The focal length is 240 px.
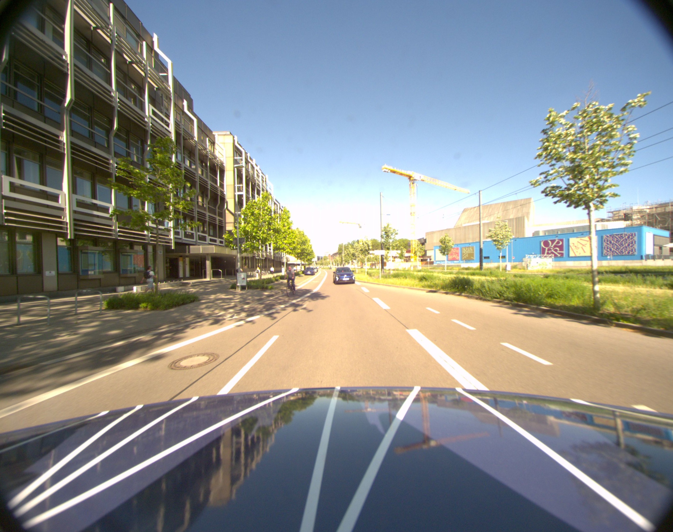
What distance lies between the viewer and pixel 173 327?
24.9ft

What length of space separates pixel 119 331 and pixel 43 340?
1.42 meters

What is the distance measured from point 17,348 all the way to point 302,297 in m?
9.81

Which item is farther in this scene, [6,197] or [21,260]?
[21,260]

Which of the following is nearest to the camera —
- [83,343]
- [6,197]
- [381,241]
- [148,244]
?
[83,343]

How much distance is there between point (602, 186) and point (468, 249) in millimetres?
80046

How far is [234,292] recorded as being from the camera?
53.2 ft

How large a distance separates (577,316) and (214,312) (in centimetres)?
1196

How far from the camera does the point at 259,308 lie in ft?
34.7

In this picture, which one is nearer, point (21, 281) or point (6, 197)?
point (6, 197)

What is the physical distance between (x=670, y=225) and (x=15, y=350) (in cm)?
12925

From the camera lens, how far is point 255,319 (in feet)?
27.4

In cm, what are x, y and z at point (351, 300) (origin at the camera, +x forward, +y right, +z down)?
(1175, 70, 160)

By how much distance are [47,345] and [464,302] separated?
1303 cm

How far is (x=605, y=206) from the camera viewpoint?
6512 mm

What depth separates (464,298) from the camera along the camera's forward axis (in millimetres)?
10638

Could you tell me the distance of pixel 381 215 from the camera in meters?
27.5

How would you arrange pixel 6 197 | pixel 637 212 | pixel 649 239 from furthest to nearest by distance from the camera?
pixel 637 212 > pixel 649 239 > pixel 6 197

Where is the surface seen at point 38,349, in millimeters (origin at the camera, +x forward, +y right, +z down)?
(5437, -6877, 1851)

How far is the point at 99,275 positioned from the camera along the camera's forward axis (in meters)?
14.7

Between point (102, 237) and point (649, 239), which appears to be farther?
point (649, 239)

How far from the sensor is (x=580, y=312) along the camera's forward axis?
5986 mm

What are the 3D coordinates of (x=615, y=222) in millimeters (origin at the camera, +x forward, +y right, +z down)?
(79634, 93515, -15511)
